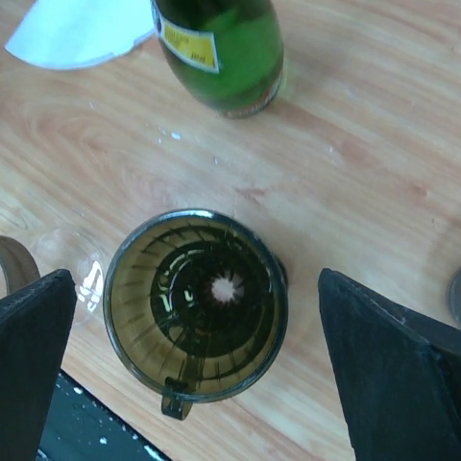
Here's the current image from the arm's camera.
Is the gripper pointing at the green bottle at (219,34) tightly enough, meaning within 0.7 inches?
no

